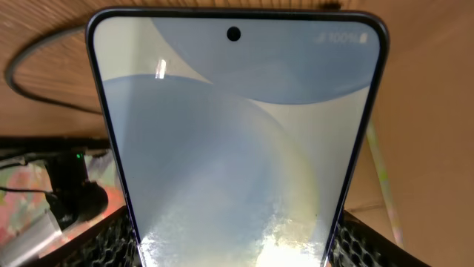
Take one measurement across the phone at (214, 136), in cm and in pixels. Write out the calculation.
Physical span ~ 7.6 cm
Edge pixels: (110, 136), (362, 138)
Apparent span = sqrt((362 - 110)**2 + (138 - 136)**2) = 252 px
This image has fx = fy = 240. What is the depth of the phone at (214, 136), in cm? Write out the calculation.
Distance = focal length * physical span / apparent span = 240 * 7.6 / 252 = 7.2 cm
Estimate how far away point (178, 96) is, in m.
0.067
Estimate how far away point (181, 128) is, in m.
0.071
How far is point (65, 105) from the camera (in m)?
0.283
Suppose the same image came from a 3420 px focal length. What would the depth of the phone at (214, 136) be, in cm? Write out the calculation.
Distance = focal length * physical span / apparent span = 3420 * 7.6 / 252 = 103.1 cm
